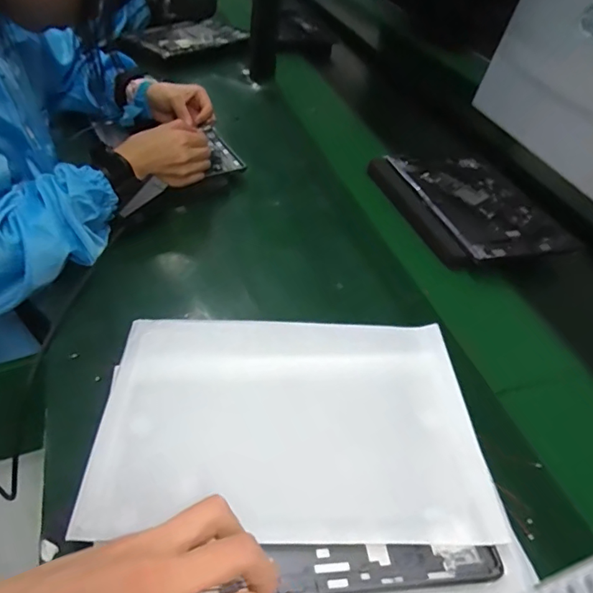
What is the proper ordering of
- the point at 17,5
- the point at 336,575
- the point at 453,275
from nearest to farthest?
the point at 336,575
the point at 17,5
the point at 453,275

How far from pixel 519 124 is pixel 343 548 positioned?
2.009 feet

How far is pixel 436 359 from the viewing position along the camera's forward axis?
1.409ft

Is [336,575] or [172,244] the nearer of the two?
[336,575]

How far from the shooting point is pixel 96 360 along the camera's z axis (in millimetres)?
429

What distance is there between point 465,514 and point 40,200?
1.623 feet

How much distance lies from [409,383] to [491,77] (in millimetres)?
580

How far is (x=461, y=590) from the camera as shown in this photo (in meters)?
0.303

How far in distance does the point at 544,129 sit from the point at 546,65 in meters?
0.090

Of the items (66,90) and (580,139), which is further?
(66,90)

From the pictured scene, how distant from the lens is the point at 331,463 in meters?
0.357

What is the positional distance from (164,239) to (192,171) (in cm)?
10.0

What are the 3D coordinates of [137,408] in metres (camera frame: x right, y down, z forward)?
(-0.124, 0.087, 0.366)

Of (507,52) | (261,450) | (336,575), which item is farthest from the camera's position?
(507,52)

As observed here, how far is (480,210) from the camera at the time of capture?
2.166 feet

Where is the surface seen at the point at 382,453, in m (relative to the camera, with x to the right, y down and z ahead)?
(0.067, 0.122, 0.366)

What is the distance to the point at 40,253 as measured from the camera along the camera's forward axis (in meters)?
0.457

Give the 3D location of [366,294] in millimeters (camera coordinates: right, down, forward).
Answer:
(80, -3, 542)

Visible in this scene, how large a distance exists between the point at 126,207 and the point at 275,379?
28.6cm

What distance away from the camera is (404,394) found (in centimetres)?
40.0

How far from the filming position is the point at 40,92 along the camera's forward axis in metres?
0.723

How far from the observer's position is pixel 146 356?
40.6 centimetres

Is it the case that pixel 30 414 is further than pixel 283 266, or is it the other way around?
pixel 30 414
